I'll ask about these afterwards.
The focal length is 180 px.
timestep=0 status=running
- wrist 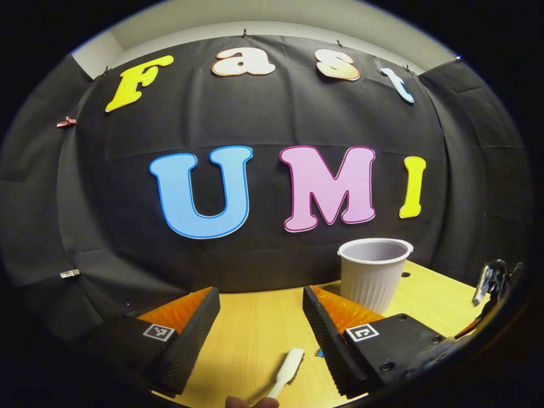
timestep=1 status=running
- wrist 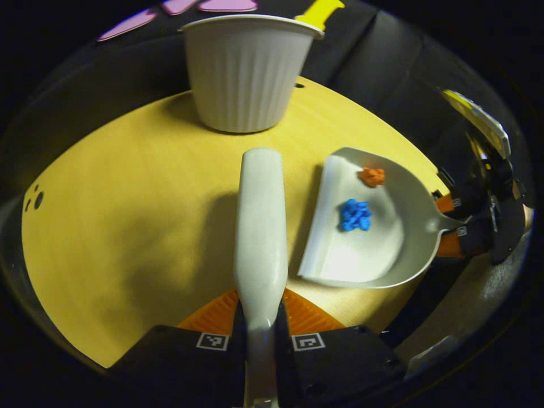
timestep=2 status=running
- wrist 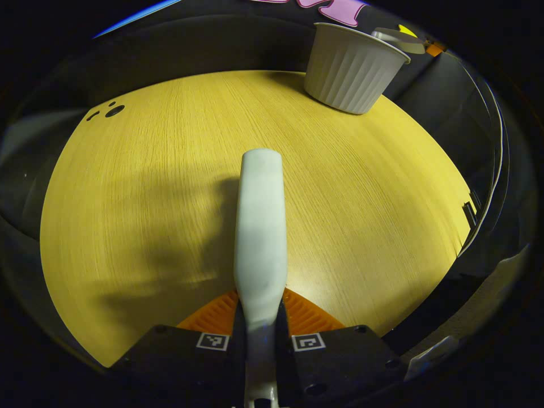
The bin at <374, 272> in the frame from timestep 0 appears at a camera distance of 39.0 centimeters.
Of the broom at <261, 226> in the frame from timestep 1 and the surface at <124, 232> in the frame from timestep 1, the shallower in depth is the broom at <261, 226> in the frame from timestep 1.
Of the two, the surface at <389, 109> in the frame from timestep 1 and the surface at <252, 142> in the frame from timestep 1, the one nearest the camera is the surface at <252, 142> in the frame from timestep 1.
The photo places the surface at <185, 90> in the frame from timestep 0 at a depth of 45.8 centimeters.
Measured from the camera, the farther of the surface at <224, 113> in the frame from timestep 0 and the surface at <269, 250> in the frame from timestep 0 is the surface at <269, 250> in the frame from timestep 0.
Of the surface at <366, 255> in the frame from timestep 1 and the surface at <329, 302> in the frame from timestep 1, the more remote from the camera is the surface at <366, 255> in the frame from timestep 1.
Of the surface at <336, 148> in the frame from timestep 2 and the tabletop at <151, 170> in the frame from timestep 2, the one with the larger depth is the surface at <336, 148> in the frame from timestep 2.
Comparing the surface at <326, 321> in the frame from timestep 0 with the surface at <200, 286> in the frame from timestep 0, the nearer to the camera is the surface at <326, 321> in the frame from timestep 0.
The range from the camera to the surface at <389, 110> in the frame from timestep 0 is 57.6 centimeters.
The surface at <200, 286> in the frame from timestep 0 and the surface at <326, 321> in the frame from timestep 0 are 64.6 centimeters apart.
